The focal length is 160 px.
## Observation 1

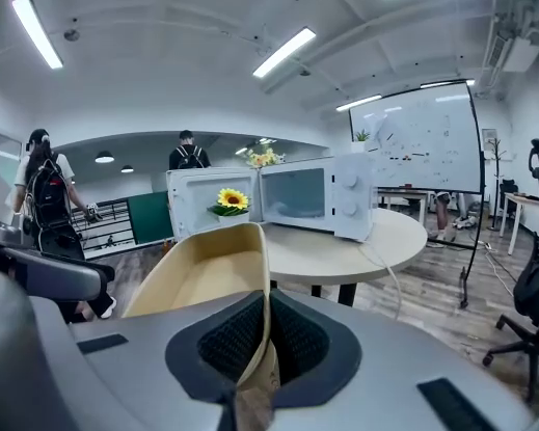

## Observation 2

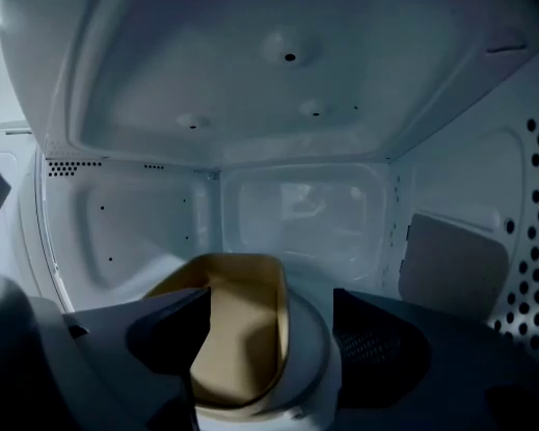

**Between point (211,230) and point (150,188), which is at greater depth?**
point (211,230)

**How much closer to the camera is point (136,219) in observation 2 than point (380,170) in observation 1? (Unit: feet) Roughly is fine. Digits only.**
4

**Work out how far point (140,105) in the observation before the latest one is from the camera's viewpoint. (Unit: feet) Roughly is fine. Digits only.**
7

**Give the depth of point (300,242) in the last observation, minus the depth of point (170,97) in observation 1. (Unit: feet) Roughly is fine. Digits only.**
-7

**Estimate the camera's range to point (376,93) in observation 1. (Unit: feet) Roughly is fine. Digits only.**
10

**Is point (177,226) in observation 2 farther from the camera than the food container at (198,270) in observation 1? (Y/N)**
Y

